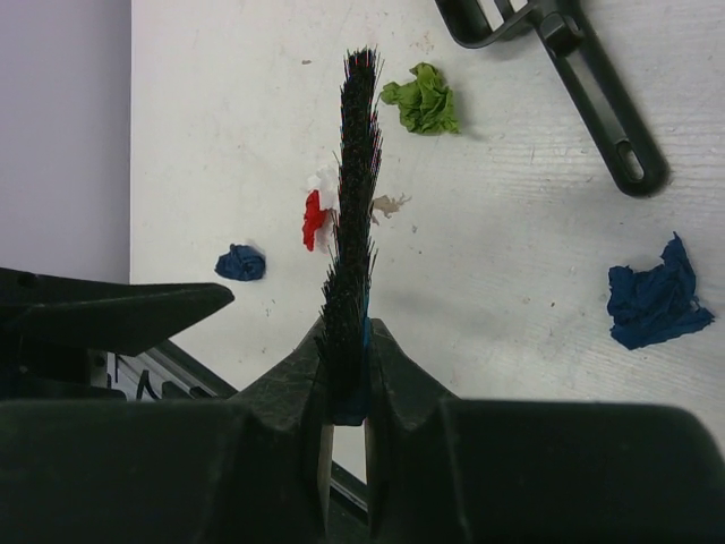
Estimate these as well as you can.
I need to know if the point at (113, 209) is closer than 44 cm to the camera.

no

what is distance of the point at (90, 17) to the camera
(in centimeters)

The range from the camera to the point at (90, 17) is 64 cm.

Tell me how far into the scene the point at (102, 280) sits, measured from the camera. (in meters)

In camera coordinates, the point at (102, 280) has a depth of 0.72 m.

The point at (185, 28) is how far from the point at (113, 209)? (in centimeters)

The distance separating the point at (113, 209) and the point at (185, 28) is roughly 32 cm.

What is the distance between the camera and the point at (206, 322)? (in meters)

The z-distance from the camera to the point at (206, 322) is 0.54 m.

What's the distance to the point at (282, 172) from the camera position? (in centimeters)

The z-distance from the camera to the point at (282, 172) is 42 cm.

